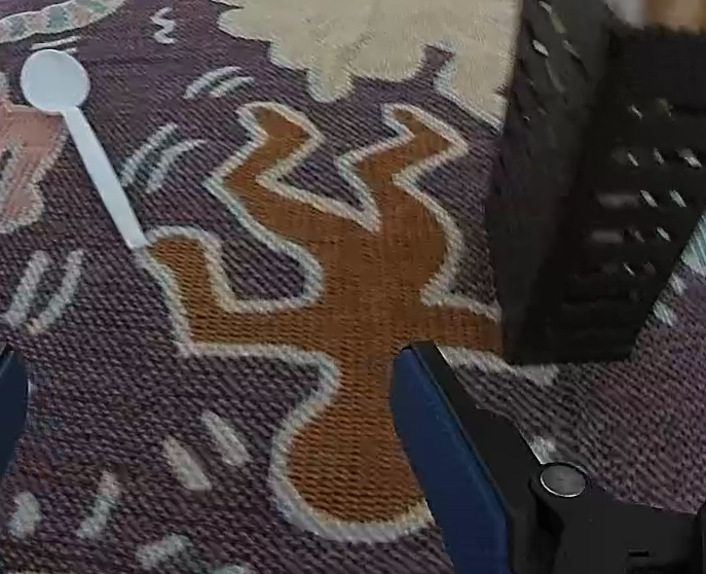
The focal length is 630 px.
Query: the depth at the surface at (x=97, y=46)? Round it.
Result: The surface at (x=97, y=46) sits about 13 in away.
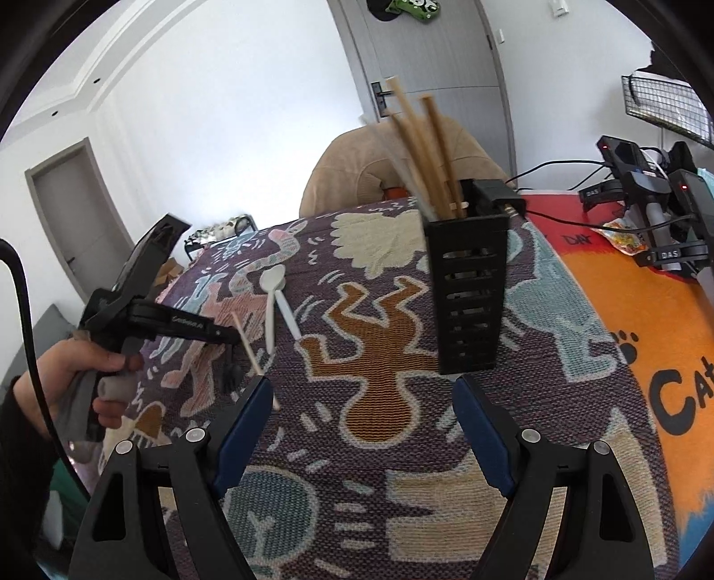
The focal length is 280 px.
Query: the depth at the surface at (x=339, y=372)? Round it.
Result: The surface at (x=339, y=372) sits about 9 in away.
